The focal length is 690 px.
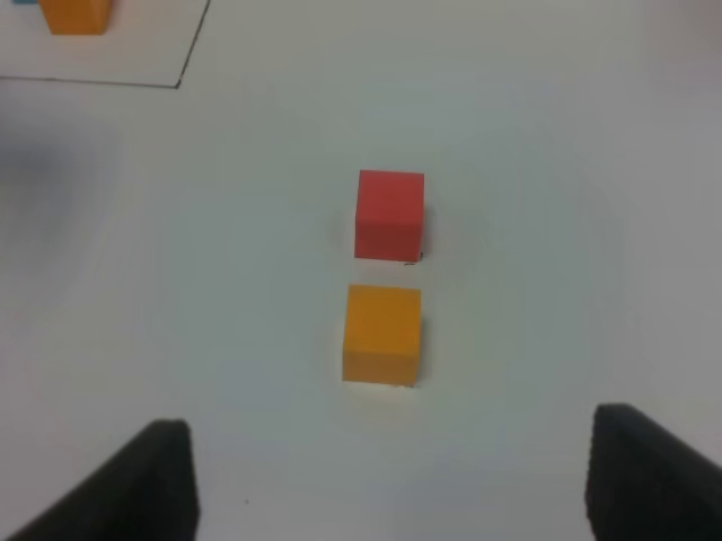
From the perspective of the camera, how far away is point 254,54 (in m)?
0.549

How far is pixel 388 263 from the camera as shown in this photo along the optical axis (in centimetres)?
44.0

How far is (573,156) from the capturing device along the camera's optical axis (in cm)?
49.8

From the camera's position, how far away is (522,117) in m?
0.518

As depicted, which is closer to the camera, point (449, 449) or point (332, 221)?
point (449, 449)

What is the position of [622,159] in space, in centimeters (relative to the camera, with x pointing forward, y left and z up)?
(49.7, -18.6, 8.1)

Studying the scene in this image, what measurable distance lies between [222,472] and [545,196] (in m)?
0.278

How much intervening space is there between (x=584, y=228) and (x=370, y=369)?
18.5cm

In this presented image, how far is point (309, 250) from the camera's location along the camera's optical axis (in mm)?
444

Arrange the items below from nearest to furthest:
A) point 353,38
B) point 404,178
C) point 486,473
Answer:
1. point 486,473
2. point 404,178
3. point 353,38

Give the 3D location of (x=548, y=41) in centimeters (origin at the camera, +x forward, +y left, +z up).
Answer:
(57.0, -15.2, 19.0)

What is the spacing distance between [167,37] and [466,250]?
0.996 feet

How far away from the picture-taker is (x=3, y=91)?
1.690 feet

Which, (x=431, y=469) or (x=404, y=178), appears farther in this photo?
(x=404, y=178)

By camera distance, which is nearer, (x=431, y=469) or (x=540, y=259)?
(x=431, y=469)

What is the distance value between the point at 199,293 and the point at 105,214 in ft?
0.299

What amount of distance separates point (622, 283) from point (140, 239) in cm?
30.8

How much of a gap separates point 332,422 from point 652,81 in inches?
14.81

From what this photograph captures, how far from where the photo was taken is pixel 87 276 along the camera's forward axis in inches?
16.84

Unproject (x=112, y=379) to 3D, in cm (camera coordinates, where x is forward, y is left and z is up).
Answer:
(39.0, 14.1, -6.1)

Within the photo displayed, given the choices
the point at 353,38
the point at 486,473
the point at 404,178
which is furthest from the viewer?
the point at 353,38

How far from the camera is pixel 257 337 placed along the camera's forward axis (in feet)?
1.336

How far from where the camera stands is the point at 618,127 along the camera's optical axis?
51.5 centimetres
